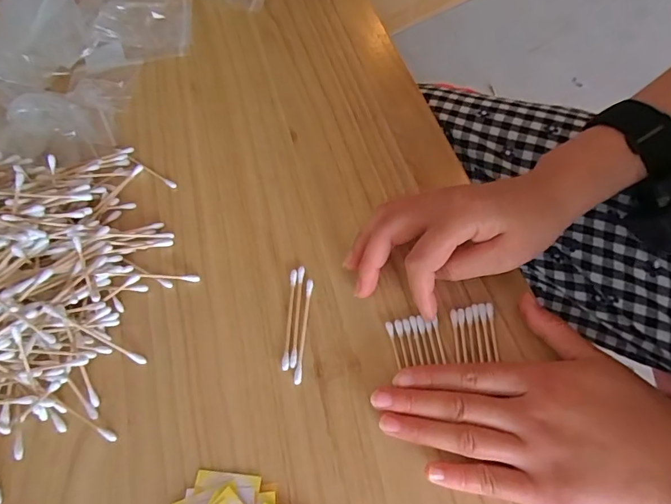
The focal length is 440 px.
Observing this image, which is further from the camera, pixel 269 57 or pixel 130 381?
pixel 269 57

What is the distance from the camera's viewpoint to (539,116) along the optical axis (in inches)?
14.88

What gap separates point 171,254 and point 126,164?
0.103 m

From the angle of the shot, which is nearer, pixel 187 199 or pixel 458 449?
pixel 458 449

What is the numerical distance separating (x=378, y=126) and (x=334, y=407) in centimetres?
23.7

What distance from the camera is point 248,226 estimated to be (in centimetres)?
34.4

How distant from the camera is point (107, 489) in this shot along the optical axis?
10.60 inches

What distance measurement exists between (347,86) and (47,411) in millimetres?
351

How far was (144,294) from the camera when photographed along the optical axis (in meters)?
0.322

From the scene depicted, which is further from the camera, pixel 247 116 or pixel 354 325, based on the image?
pixel 247 116

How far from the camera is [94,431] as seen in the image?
283 millimetres

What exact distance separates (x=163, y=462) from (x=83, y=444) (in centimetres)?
5.3

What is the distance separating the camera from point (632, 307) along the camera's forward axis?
331mm

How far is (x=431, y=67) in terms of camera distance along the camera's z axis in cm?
163.1

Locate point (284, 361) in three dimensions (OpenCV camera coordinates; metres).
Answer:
(-0.034, 0.072, 0.294)

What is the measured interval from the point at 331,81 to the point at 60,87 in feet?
0.890

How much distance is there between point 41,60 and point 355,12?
12.38 inches

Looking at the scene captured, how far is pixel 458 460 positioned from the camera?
0.844ft

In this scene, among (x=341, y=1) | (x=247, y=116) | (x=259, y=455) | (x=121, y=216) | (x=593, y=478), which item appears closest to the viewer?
(x=593, y=478)

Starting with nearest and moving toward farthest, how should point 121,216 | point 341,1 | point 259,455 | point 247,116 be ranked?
point 259,455 → point 121,216 → point 247,116 → point 341,1

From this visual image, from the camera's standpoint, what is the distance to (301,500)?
0.259 metres

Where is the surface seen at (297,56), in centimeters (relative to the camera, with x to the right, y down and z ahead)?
(-3.9, -19.9, 44.0)

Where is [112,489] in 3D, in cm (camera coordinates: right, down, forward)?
(-13.4, 14.2, 26.9)
